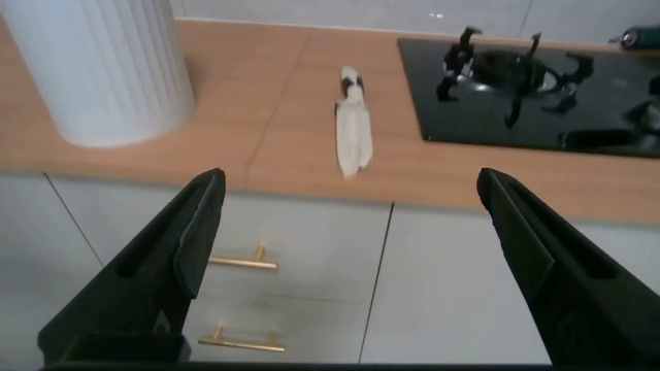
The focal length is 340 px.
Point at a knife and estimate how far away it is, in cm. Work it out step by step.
Location: (353, 127)
Edge pixels: (336, 122), (370, 120)
Size in pixels = sqrt((370 - 336)^2 + (122 - 120)^2) = 34 px
Actual size ≈ 4.3 cm
Depth = focal length * actual size / size in pixels = 340 * 4.3 / 34 = 43.0 cm
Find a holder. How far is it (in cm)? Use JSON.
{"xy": [101, 65], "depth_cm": 32.2}
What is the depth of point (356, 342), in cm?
62.9
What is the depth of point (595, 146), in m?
0.420
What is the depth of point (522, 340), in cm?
58.5
